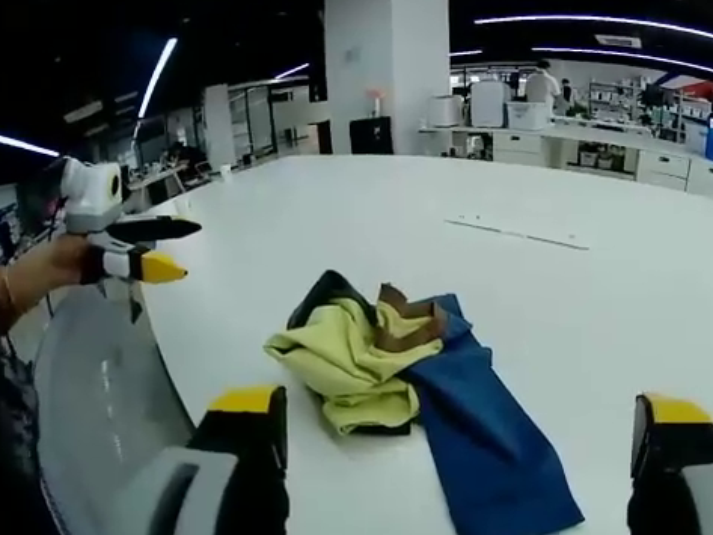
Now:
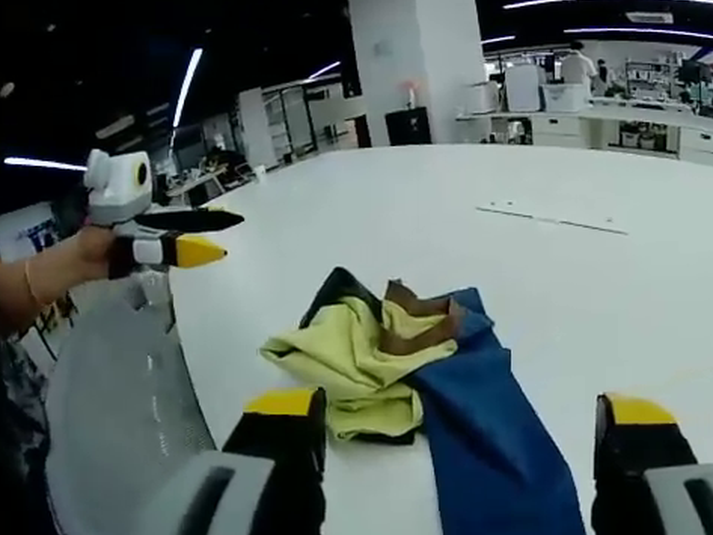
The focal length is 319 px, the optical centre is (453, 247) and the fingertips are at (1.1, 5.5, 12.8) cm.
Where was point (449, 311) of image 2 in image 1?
[434, 313]
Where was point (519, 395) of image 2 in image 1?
[501, 388]
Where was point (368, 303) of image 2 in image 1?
[361, 304]
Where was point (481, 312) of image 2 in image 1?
[460, 316]
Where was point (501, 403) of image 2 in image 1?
[488, 395]
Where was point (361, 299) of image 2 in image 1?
[354, 300]
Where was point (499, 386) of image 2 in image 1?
[484, 380]
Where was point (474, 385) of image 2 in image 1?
[463, 379]
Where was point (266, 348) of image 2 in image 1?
[269, 345]
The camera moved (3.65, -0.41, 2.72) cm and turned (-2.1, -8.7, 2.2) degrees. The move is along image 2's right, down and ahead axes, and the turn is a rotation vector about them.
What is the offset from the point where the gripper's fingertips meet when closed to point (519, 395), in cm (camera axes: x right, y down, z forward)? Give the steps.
In image 1: (501, 388)
Lens distortion: large, but it mostly cancels out here
Corrected for the turn = (501, 388) rotated by (2.1, 8.7, -2.2) degrees = (556, 376)
Disparity in x = 556 − 519 = 37 px
Pixels from centre = 556 − 453 = 103 px
Depth = (focal length × move right − pixels from centre × move ahead) / disparity = (319 × 3.65 − 103 × 2.72) / 37 = (1164.35 − 280.16) / 37 = 884.19 / 37 = 23.9 cm
Right of the camera ≈ 5.4 cm
Down from the camera ≈ 12.3 cm
From the fingertips = (right, down, depth) − fingertips = (5.4, 12.3, 23.9) − (1.1, 5.5, 12.8) = (4.3, 6.8, 11.1) cm
Would closing now pinch that exact spot? no
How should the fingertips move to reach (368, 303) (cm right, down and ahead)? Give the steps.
In image 1: (361, 304)
Lens distortion: small
Corrected for the turn = (361, 304) rotated by (2.1, 8.7, -2.2) degrees = (414, 293)
Disparity in x = 414 − 368 = 46 px
Pixels from centre = 414 − 453 = -39 px
Depth = (focal length × move right − pixels from centre × move ahead) / disparity = (319 × 3.65 − (-39) × 2.72) / 46 = (1164.35 − (-106.08)) / 46 = 1270.43 / 46 = 27.6 cm
Right of the camera ≈ -7.7 cm
Down from the camera ≈ 5.1 cm
From the fingertips = (right, down, depth) − fingertips = (-7.7, 5.1, 27.6) − (1.1, 5.5, 12.8) = (-8.8, -0.4, 14.8) cm
Would closing now pinch that exact spot? no
